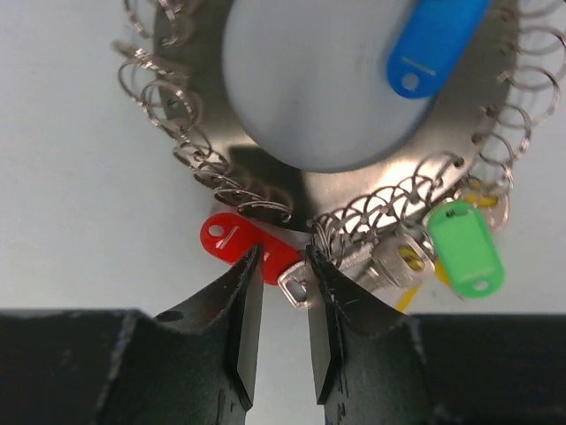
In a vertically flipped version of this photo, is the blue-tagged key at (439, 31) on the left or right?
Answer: right
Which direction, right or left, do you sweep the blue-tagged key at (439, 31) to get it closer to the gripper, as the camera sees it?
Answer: left
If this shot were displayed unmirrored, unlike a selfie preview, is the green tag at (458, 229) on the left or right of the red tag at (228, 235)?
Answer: right
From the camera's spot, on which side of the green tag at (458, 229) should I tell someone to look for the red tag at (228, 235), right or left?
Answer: left
